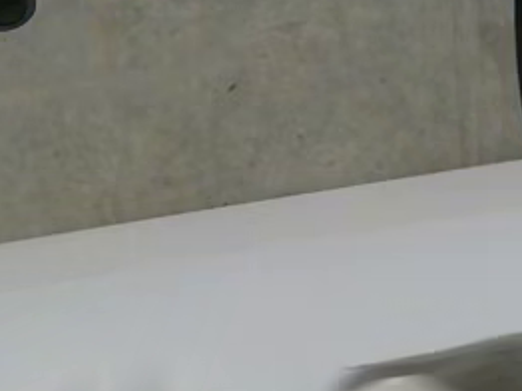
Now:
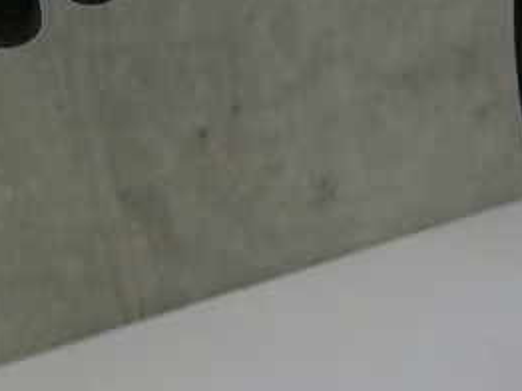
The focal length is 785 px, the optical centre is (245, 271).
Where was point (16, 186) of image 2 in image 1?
[385, 7]
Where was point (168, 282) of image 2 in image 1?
[512, 130]
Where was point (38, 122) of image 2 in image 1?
out of view
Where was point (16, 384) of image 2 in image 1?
[362, 199]
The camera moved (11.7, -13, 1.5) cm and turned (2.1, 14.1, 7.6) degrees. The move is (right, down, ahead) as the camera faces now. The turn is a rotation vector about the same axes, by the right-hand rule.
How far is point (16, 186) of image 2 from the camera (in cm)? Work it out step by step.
Same point in image 1: (385, 7)
Lens distortion: small
Corrected for the turn = (385, 7) rotated by (-2.1, -14.1, -7.6) degrees = (157, 38)
Parallax in y = 38 − 186 = -148 px
Pixels from centre = 38 − 271 = -233 px
Depth = (focal length × move down − pixels from centre × move ahead) / parallax = (785 × (-13) − (-233) × 1.5) / (-148) = (-10205 − (-349.5)) / (-148) = -9855.5 / (-148) = 66.6 cm
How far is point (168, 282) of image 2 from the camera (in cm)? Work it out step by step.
Same point in image 1: (512, 130)
Lens distortion: small
Corrected for the turn = (512, 130) rotated by (-2.1, -14.1, -7.6) degrees = (291, 146)
Parallax in y = 146 − 282 = -136 px
Pixels from centre = 146 − 271 = -125 px
Depth = (focal length × move down − pixels from centre × move ahead) / parallax = (785 × (-13) − (-125) × 1.5) / (-136) = (-10205 − (-187.5)) / (-136) = -10017.5 / (-136) = 73.7 cm
